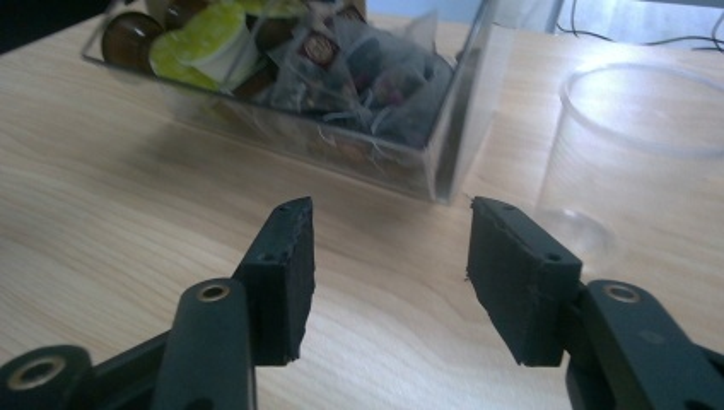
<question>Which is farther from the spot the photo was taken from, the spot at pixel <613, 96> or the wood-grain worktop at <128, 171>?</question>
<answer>The wood-grain worktop at <128, 171></answer>
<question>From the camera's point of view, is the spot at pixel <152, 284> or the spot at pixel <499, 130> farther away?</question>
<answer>The spot at pixel <499, 130></answer>
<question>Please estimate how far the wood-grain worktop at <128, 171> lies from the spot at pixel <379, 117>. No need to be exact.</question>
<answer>0.21 metres</answer>
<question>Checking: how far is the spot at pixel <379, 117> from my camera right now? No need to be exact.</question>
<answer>0.21 metres</answer>
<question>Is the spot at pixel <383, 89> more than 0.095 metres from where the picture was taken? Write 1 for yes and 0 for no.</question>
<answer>1</answer>
